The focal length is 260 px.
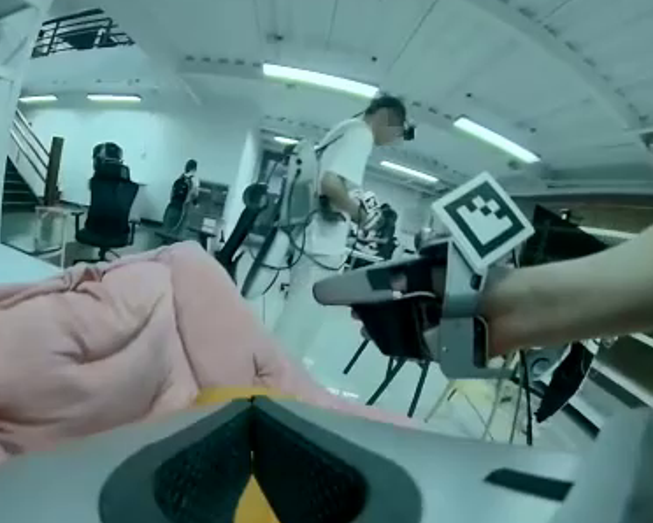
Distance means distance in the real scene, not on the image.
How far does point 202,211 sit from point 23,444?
4.477m

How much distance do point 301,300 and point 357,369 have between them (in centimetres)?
121.5

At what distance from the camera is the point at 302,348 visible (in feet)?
4.121

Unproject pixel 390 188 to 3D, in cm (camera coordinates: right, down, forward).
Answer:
(139.6, -154.3, 577.4)

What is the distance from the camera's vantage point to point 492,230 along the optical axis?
20.6 centimetres

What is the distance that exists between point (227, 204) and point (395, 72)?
3.082 metres

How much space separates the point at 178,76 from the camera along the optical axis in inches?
110.05

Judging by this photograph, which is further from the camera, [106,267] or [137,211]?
[137,211]

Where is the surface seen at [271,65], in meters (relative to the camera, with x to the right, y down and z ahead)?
(-0.446, -2.009, 2.351)

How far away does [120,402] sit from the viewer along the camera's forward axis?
224mm

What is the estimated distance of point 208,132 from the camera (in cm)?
391.7

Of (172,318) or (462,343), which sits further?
(172,318)

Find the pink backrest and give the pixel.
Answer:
(43, 343)

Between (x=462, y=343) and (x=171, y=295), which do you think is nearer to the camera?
(x=462, y=343)

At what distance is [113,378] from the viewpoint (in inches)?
8.59

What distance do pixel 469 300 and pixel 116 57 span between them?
15.725 feet

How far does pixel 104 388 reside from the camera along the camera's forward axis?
0.201m

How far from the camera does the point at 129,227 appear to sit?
7.097 ft
